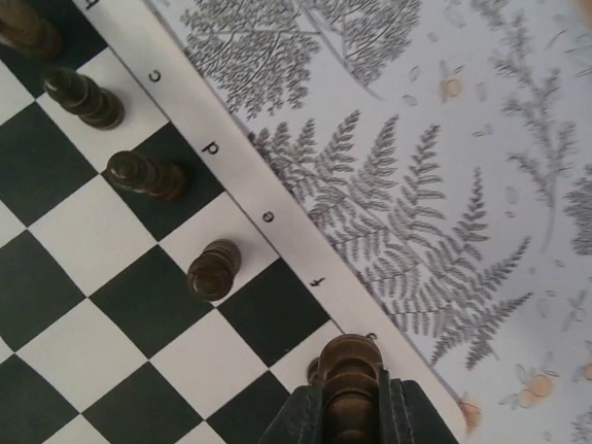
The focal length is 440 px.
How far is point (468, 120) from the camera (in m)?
0.207
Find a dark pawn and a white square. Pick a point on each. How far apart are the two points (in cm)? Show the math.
Dark pawn: at (91, 102), depth: about 15.6 cm
White square: at (81, 354), depth: about 18.8 cm
Gap in the image plane: about 10.0 cm
Depth gap = 18.8 - 15.6 = 3.2 cm
Straight-line distance = sqrt(gap in the image plane^2 + depth gap^2) = sqrt(10.0^2 + 3.2^2) = 10.5 cm
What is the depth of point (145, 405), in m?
0.195
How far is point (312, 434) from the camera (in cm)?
6.7
